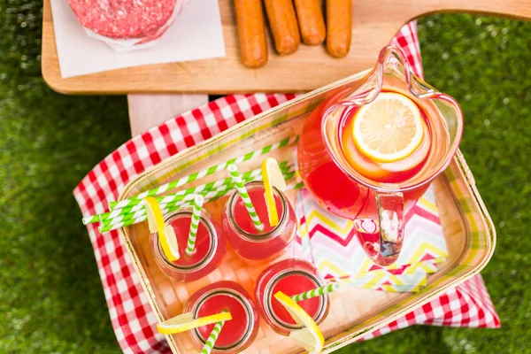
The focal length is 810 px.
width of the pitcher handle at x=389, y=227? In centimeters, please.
1.8 centimeters.

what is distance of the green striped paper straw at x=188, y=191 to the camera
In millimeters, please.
723 millimeters.

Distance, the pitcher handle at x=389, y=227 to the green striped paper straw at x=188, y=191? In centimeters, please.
18.9 centimeters.

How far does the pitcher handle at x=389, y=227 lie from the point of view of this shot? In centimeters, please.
63.8 centimeters.

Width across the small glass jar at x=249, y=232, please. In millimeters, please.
63 millimeters.

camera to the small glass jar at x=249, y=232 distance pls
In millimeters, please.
701 millimeters.

